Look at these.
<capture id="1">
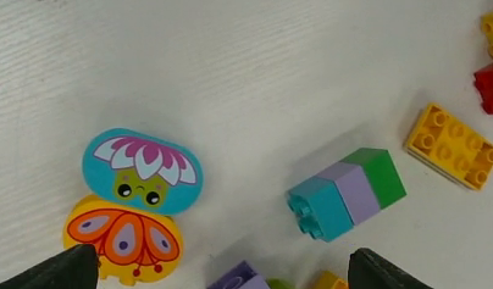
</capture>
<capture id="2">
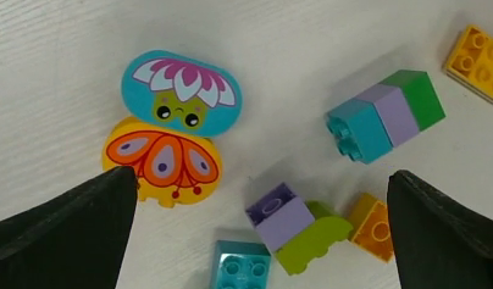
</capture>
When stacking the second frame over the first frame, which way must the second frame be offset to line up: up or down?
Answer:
Down
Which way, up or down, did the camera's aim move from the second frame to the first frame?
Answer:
Up
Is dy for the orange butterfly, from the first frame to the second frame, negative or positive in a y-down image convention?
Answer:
Negative
